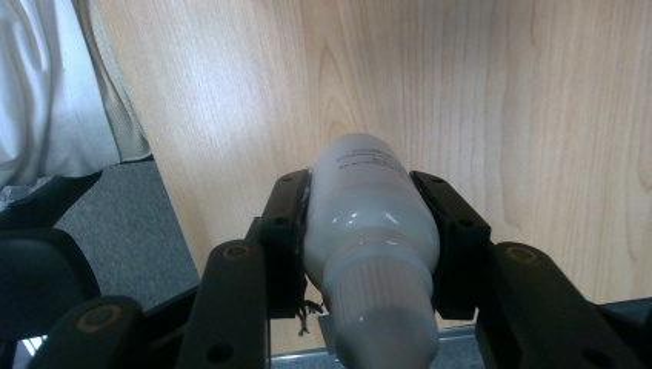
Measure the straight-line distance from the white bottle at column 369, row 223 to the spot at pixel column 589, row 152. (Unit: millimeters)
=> 244
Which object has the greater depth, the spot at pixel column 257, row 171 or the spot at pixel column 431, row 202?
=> spot at pixel column 257, row 171
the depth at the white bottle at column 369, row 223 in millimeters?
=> 74
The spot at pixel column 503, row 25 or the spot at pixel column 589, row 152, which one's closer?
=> spot at pixel column 503, row 25
